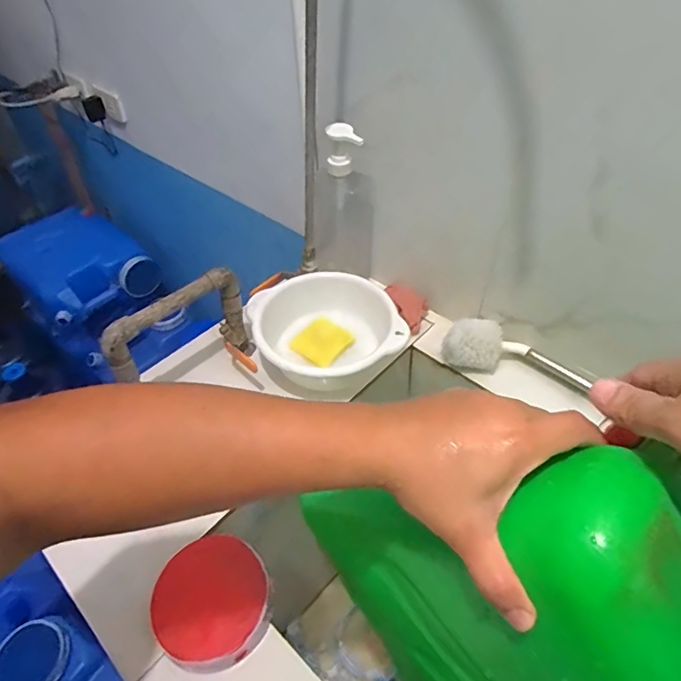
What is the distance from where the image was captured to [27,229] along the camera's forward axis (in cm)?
144.7

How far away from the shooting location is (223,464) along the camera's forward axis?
0.958 feet

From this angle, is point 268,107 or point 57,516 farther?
point 268,107

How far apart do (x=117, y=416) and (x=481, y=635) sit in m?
0.287

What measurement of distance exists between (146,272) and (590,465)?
1.363 m

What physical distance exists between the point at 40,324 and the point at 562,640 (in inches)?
68.27

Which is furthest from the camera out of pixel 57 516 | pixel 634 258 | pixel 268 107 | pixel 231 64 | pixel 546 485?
pixel 268 107

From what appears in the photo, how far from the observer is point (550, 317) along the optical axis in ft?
2.221

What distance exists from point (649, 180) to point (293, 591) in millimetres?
802

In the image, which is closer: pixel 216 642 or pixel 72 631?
pixel 216 642

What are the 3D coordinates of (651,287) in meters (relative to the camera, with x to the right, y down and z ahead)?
(0.353, -0.061, 0.576)

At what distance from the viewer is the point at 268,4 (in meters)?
1.344

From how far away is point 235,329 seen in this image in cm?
71.3

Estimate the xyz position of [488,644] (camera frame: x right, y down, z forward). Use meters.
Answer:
(0.101, 0.209, 0.353)

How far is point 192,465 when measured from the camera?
0.286m

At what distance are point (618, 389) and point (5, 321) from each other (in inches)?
70.67

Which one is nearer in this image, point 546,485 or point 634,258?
point 546,485

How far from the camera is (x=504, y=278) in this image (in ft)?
2.316

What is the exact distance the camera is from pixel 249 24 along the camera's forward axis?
55.62 inches

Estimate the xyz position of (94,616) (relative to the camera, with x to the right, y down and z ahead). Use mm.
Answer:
(-282, 316, 571)

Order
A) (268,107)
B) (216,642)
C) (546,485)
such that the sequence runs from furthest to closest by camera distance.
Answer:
1. (268,107)
2. (216,642)
3. (546,485)

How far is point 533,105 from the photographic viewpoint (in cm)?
56.0

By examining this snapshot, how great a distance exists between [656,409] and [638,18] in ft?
1.401
